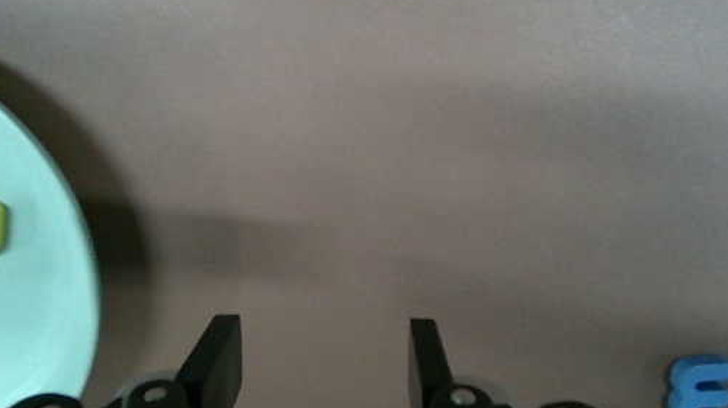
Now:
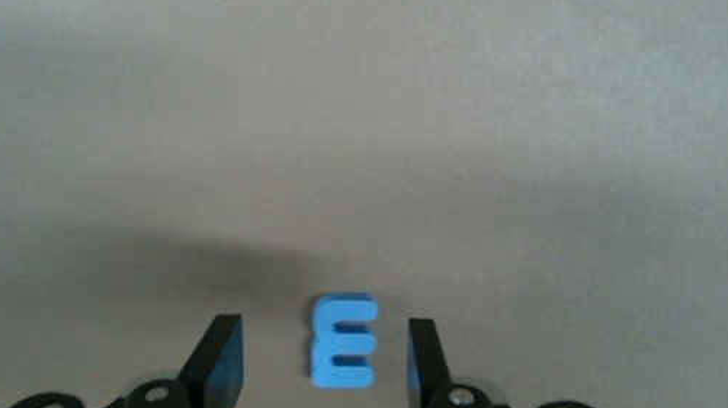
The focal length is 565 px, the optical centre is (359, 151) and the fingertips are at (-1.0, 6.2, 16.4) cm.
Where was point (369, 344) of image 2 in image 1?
[727, 399]
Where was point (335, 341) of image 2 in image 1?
[697, 398]
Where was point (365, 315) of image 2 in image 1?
[723, 376]
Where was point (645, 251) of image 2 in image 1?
out of view
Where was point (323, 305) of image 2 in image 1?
[685, 368]
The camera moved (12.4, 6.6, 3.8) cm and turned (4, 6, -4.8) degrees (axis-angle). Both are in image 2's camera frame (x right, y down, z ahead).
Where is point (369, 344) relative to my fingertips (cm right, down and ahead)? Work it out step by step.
Match in image 1: (727, 399)
Lens distortion: small
Corrected for the turn = (727, 399) rotated by (-4, -6, 4.8) degrees = (636, 459)
Shift in x = 636 - 369 = 267 px
Pixels from centre = 636 - 359 = 277 px
Depth = (focal length * move right - pixels from centre * move ahead) / shift = (565 * 12.4 - 277 * 3.8) / 267 = (7006 - 1052.6) / 267 = 5953.4 / 267 = 22.3 cm
Right of the camera = (x - centre x) * depth / focal length = (369 - 359) * 22.3 / 565 = 0.4 cm
Down from the camera = (y - centre y) * depth / focal length = (344 - 151) * 22.3 / 565 = 7.6 cm
Offset = (right, down, depth) - fingertips = (0.4, 7.6, 22.3) - (-1.0, 6.2, 16.4) = (1.4, 1.4, 5.9) cm
Would the fingertips close on that exact spot? no
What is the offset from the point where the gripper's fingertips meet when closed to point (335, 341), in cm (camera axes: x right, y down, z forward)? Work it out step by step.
Match in image 1: (697, 398)
Lens distortion: small
Corrected for the turn = (697, 398) rotated by (-4, -6, 4.8) degrees = (609, 457)
Shift in x = 609 - 335 = 274 px
Pixels from centre = 609 - 359 = 250 px
Depth = (focal length * move right - pixels from centre * move ahead) / shift = (565 * 12.4 - 250 * 3.8) / 274 = (7006 - 950) / 274 = 6056 / 274 = 22.1 cm
Right of the camera = (x - centre x) * depth / focal length = (335 - 359) * 22.1 / 565 = -0.9 cm
Down from the camera = (y - centre y) * depth / focal length = (341 - 151) * 22.1 / 565 = 7.4 cm
Offset = (right, down, depth) - fingertips = (-0.9, 7.4, 22.1) - (-1.0, 6.2, 16.4) = (0.1, 1.2, 5.7) cm
Would the fingertips close on that exact spot? no
